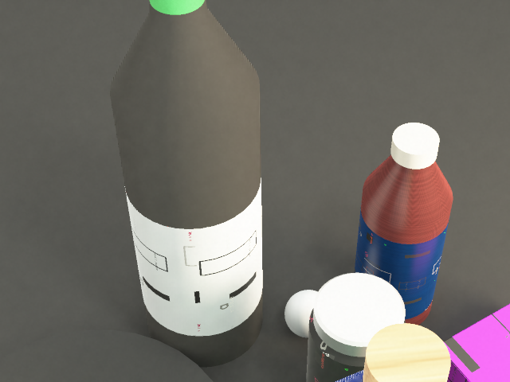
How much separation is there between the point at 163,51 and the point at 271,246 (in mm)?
295

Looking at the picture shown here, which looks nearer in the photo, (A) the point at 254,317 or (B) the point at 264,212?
(A) the point at 254,317

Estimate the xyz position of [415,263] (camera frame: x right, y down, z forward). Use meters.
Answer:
(0.111, 0.050, 0.664)

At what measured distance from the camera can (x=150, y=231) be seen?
1.985 ft

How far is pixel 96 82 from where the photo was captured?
0.925m

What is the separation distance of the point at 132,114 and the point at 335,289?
0.174 m

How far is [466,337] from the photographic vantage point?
0.685 m

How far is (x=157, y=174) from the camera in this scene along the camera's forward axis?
55.9 centimetres

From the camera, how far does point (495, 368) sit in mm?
667

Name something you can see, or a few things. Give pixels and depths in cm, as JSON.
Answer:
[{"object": "bottle", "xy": [406, 219], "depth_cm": 63.4}]

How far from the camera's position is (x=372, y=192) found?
645mm

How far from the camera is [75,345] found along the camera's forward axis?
696mm

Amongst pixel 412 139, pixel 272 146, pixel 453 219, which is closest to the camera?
pixel 412 139

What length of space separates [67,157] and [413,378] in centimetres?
57.3

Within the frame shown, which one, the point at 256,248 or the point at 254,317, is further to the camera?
the point at 254,317

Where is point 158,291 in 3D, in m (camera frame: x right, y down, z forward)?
(-0.065, 0.068, 0.651)

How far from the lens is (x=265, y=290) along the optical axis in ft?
2.465

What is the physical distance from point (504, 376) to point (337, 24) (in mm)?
447
